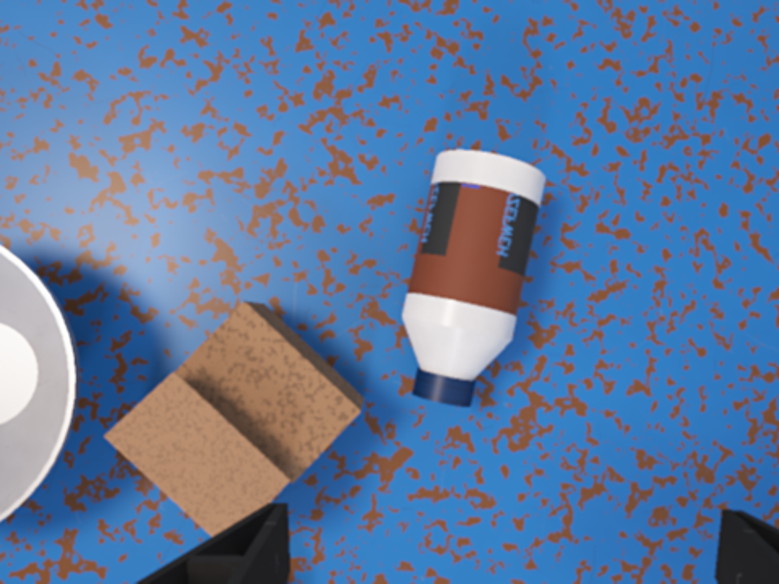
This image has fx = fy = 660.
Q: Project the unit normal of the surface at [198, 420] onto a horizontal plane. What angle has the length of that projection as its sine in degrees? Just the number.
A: 18
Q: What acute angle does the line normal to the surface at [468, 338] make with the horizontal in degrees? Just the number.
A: 58
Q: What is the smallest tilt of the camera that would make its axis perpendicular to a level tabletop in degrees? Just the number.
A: 2
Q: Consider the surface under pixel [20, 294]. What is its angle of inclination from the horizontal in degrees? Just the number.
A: 48
